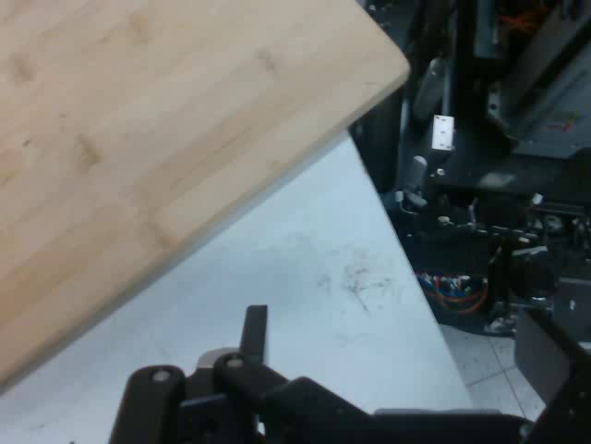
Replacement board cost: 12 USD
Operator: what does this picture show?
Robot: It shows a wooden board lying on a white table, seen from above a black gripper, with dark equipment off to the side.
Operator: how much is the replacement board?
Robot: The replacement board costs 12 USD.
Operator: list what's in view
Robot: A light wooden board, a white tabletop, black gripper fingers, dark machinery with wires, and a bit of tiled floor.
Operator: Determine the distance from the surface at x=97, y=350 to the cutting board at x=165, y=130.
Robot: Roughly 5.2 inches in a straight line.
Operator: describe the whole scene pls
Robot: A pale wooden board with visible grain and knots lies at an angle on a white surface that has some dark scuff marks. Black gripper parts show along the bottom edge. Past the table edge on the right there is dark equipment with wires, and some light floor tiles below it.
